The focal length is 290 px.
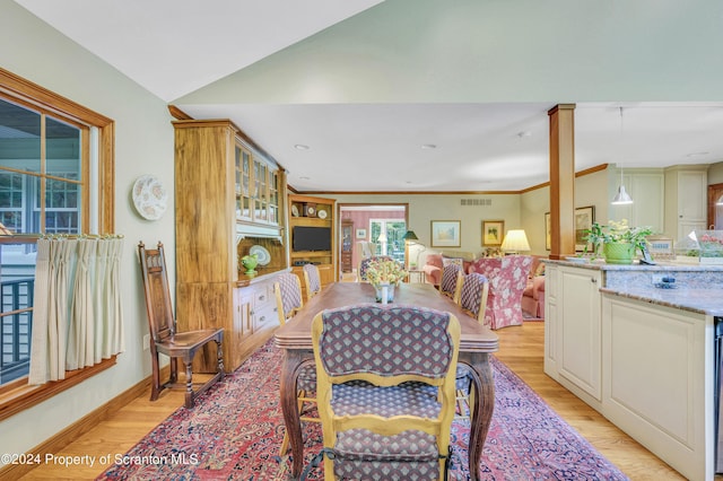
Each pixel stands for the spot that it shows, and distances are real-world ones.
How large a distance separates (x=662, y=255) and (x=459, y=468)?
9.48 feet

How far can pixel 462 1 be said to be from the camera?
8.56 ft

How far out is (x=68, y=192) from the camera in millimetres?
1979

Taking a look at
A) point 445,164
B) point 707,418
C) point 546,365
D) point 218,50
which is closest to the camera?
point 707,418

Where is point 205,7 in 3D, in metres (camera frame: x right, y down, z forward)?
(-1.09, -1.62, 2.01)

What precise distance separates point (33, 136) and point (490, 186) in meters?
7.16

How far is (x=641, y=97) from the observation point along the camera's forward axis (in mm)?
2615

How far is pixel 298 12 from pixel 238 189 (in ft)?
5.67

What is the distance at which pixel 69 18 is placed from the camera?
176cm

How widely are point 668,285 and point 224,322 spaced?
143 inches

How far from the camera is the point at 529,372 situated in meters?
2.82

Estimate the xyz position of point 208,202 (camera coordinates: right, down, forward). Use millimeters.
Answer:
(-1488, -368, 2811)

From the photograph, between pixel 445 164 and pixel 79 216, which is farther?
pixel 445 164

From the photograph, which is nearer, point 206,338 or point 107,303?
point 107,303

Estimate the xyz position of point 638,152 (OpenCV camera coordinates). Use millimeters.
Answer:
(4117, -1300, 4293)

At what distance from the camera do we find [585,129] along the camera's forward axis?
3326mm

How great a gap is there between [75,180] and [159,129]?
857 mm

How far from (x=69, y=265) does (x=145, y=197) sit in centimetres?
82

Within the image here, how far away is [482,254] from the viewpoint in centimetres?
736

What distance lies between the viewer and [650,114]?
293cm

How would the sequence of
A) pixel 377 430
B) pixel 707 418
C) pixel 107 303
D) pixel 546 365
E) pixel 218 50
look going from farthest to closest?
pixel 546 365, pixel 218 50, pixel 107 303, pixel 707 418, pixel 377 430

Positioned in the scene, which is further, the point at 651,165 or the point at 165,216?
the point at 651,165

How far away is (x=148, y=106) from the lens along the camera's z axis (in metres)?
2.50
